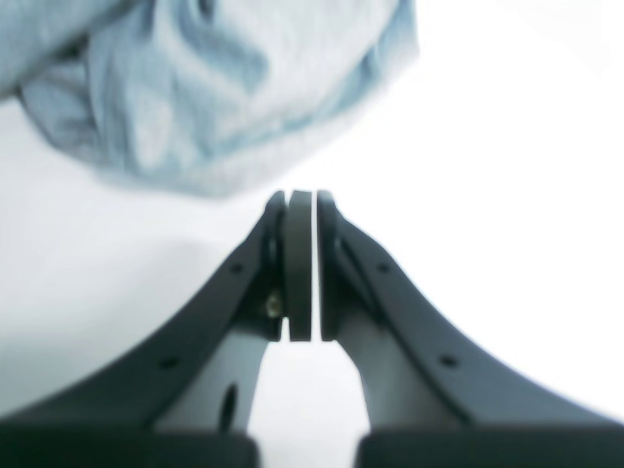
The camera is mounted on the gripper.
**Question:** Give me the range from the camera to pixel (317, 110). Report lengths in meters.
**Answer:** 0.183 m

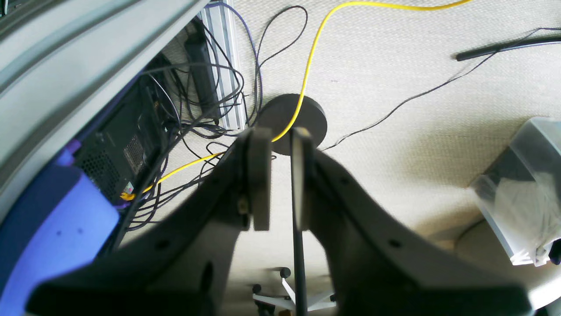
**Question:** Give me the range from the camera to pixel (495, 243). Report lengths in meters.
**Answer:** 1.066 m

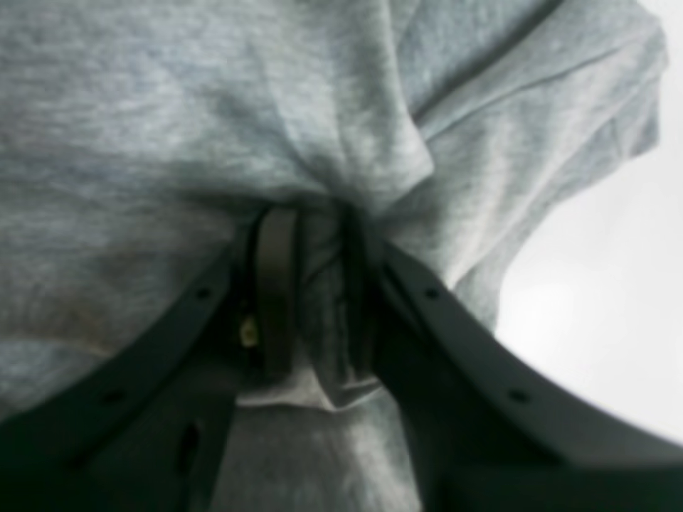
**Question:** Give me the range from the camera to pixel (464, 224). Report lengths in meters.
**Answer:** 0.109 m

